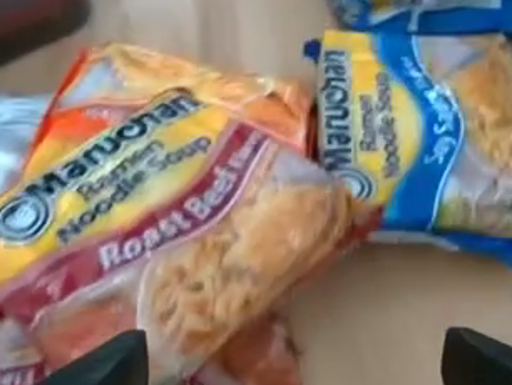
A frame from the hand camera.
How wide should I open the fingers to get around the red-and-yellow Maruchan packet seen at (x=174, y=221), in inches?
To grasp the red-and-yellow Maruchan packet seen at (x=174, y=221), the gripper must open about 4.4 in.
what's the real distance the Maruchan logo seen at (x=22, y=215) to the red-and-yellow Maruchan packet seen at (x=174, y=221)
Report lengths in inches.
The vector from the Maruchan logo seen at (x=22, y=215) to the red-and-yellow Maruchan packet seen at (x=174, y=221) has a length of 2.2 in.
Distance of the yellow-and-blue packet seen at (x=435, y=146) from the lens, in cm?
The yellow-and-blue packet seen at (x=435, y=146) appears at a camera distance of 24.6 cm.
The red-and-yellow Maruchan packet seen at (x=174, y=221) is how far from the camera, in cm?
Relative to the camera, the red-and-yellow Maruchan packet seen at (x=174, y=221) sits at a depth of 18.5 cm.
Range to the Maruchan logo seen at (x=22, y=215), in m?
Relative to the camera, the Maruchan logo seen at (x=22, y=215) sits at a depth of 0.192 m.
